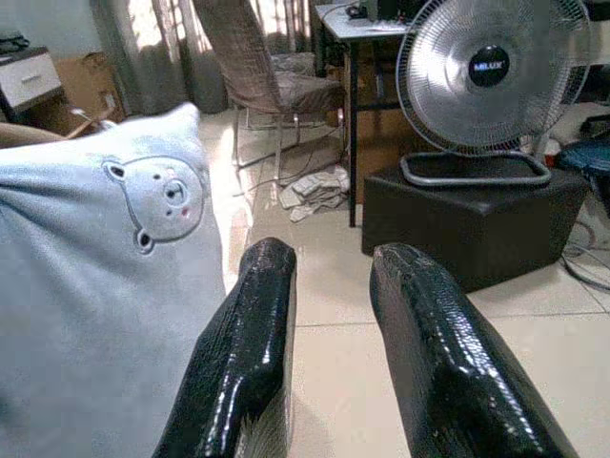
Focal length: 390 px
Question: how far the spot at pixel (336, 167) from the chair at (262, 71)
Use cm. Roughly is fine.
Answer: around 48cm

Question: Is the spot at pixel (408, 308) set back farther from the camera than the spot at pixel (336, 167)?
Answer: no

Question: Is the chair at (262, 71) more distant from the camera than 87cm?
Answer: yes

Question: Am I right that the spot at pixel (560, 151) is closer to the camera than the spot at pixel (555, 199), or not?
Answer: no

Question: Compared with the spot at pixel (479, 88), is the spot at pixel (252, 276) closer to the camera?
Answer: yes

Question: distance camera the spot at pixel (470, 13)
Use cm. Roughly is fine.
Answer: around 93cm

